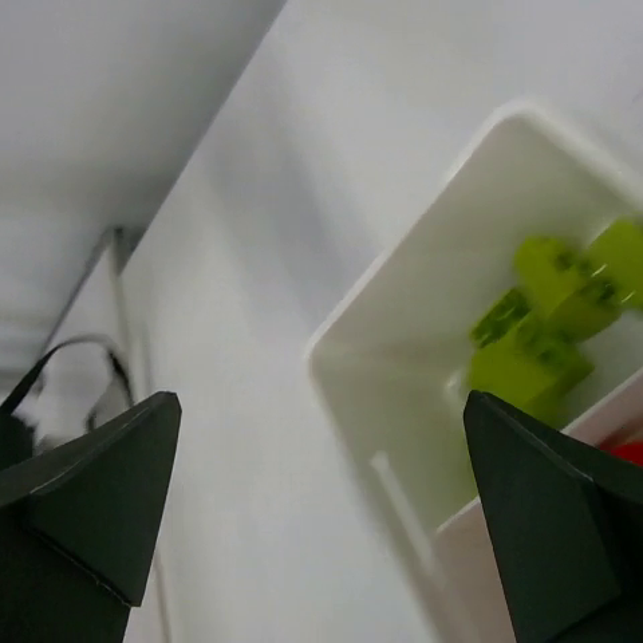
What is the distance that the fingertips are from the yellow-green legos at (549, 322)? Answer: ~10.5cm
